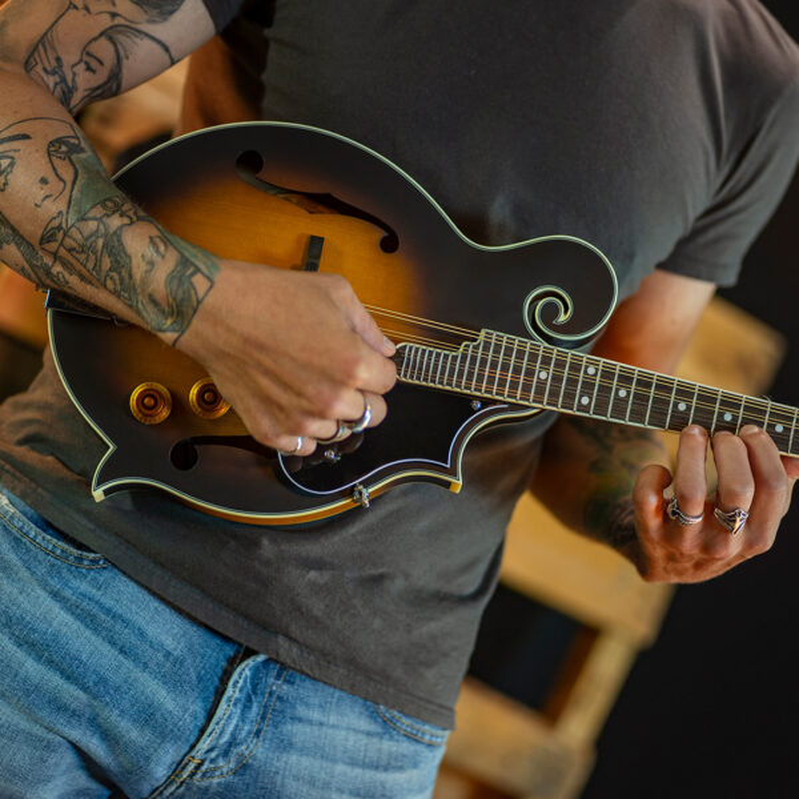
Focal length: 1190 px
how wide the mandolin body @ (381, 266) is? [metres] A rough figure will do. approx. 0.24 meters
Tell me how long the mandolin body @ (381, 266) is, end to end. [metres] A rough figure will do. approx. 0.34 meters
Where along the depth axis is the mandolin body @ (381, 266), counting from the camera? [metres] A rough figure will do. approx. 0.73 meters
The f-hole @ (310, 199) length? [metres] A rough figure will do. approx. 0.11 meters
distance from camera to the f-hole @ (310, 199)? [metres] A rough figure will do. approx. 0.73 meters
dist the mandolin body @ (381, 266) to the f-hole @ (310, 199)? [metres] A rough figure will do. approx. 0.06 meters
